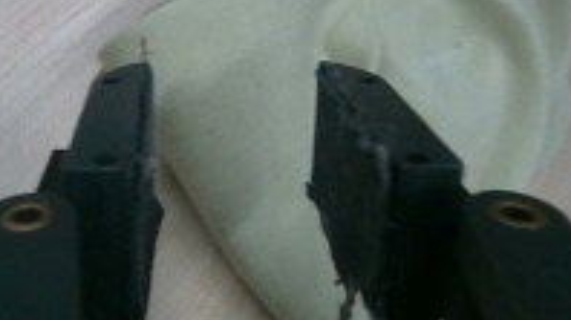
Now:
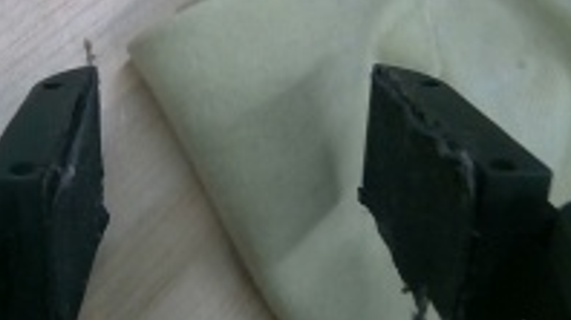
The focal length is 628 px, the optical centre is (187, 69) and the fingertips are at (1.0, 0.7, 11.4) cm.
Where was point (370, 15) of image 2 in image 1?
[314, 11]
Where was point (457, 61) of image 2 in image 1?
[396, 47]
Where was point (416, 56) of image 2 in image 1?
[359, 43]
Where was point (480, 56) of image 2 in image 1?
[418, 40]
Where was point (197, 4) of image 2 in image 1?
[155, 10]
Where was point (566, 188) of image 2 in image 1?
[502, 158]
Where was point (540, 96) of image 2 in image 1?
[476, 72]
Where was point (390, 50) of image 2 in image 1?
[335, 40]
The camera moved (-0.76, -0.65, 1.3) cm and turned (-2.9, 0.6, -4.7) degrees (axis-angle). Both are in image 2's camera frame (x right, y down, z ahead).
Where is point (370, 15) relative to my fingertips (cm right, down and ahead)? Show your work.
Same point in image 1: (314, 11)
Lens distortion: small
Without the rotation = (314, 11) rotated by (2.9, -0.6, 4.7) degrees = (314, -11)
Shift in x = 314 - 370 = -56 px
Pixels from centre = 314 - 187 = 127 px
Depth = (focal length * move right - pixels from centre * move ahead) / shift = (628 * (-0.76) - 127 * 1.3) / (-56) = (-477.28 - 165.1) / (-56) = -642.38 / (-56) = 11.5 cm
Right of the camera = (x - centre x) * depth / focal length = (370 - 187) * 11.5 / 628 = 3.4 cm
Down from the camera = (y - centre y) * depth / focal length = (15 - 69) * 11.5 / 628 = -1.0 cm
Offset = (right, down, depth) - fingertips = (3.4, -1.0, 11.5) - (1.0, 0.7, 11.4) = (2.4, -1.7, 0.1) cm
Is that point where the fingertips would close? maybe
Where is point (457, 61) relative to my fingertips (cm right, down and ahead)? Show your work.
Same point in image 1: (396, 47)
Lens distortion: small
Without the rotation = (396, 47) rotated by (2.9, -0.6, 4.7) degrees = (392, 32)
Shift in x = 392 - 457 = -65 px
Pixels from centre = 392 - 187 = 205 px
Depth = (focal length * move right - pixels from centre * move ahead) / shift = (628 * (-0.76) - 205 * 1.3) / (-65) = (-477.28 - 266.5) / (-65) = -743.78 / (-65) = 11.4 cm
Right of the camera = (x - centre x) * depth / focal length = (457 - 187) * 11.4 / 628 = 4.9 cm
Down from the camera = (y - centre y) * depth / focal length = (61 - 69) * 11.4 / 628 = -0.1 cm
Offset = (right, down, depth) - fingertips = (4.9, -0.1, 11.4) - (1.0, 0.7, 11.4) = (3.9, -0.8, 0.0) cm
Is that point where the fingertips would close? maybe
